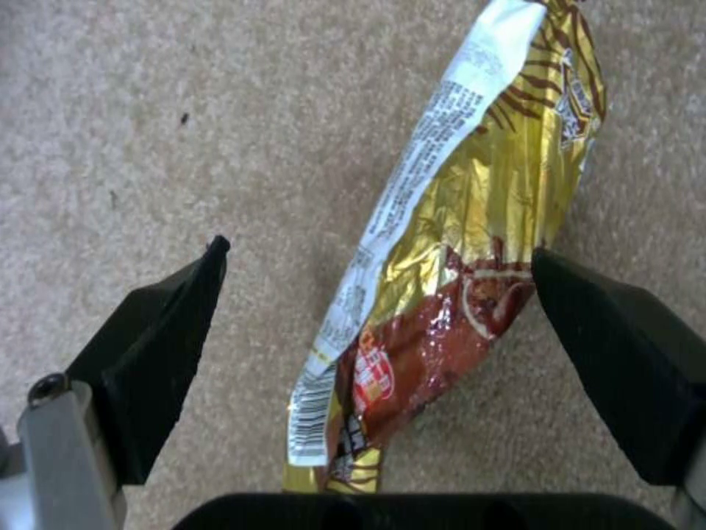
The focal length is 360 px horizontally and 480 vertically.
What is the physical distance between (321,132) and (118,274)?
0.12 metres

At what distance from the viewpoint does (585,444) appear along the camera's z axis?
0.14 m

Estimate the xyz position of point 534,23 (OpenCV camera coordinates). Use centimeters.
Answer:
(6.7, -6.7, 13.3)

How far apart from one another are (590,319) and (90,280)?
23.3cm

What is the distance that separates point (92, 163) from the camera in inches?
8.04

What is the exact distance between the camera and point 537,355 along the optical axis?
0.15 m

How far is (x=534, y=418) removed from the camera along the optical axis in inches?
5.78

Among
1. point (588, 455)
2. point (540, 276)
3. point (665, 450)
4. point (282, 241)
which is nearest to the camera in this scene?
point (665, 450)

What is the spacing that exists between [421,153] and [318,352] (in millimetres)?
71

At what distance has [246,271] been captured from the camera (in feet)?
0.59

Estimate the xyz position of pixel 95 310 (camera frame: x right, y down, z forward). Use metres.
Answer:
(-0.141, 0.019, 0.194)

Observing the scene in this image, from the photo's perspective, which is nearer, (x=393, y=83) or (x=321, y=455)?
(x=321, y=455)

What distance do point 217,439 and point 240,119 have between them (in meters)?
0.12

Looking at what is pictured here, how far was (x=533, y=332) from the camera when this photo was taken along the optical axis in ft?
0.49

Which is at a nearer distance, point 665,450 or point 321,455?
point 665,450

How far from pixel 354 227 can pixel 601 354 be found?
10.6cm

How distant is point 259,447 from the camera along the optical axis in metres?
0.17

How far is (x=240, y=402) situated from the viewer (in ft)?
0.56

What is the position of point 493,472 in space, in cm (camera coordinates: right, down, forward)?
(5.7, 6.4, 14.8)

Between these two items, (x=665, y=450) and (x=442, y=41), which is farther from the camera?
(x=442, y=41)

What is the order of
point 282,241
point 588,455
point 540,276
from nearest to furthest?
1. point 540,276
2. point 588,455
3. point 282,241

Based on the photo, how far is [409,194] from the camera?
0.13 meters

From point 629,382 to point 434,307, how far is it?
0.05m
